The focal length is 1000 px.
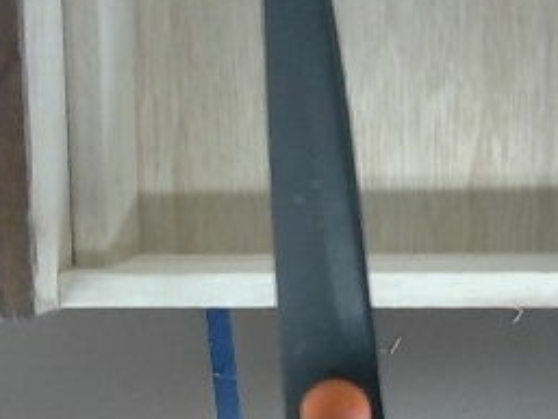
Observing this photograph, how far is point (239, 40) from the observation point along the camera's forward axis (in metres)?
0.296

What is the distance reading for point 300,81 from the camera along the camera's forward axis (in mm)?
137

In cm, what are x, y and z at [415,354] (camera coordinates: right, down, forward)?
(5.6, 6.0, 41.3)

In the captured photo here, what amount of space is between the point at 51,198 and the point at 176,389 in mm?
184

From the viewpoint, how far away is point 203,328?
1.343 feet

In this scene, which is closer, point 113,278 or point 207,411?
point 113,278

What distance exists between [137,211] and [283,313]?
15.8cm

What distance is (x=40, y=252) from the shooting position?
0.780ft

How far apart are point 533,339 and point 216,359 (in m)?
0.131

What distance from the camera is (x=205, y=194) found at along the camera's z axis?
11.61 inches

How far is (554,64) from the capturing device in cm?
29.8

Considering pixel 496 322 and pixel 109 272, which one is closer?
pixel 109 272

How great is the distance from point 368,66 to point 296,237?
16.9cm

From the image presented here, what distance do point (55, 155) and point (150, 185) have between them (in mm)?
52

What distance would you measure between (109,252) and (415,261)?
0.088 metres

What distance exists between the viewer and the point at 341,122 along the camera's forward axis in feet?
0.452

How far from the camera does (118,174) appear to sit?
273mm

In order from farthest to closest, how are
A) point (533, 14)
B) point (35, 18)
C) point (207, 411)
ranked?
point (207, 411), point (533, 14), point (35, 18)

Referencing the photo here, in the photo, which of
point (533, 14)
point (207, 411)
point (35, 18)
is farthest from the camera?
point (207, 411)

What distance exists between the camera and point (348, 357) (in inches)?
5.43

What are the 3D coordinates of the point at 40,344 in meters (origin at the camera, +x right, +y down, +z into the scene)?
(-0.098, 0.055, 0.407)

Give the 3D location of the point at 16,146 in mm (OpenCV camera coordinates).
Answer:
(-61, -14, 233)
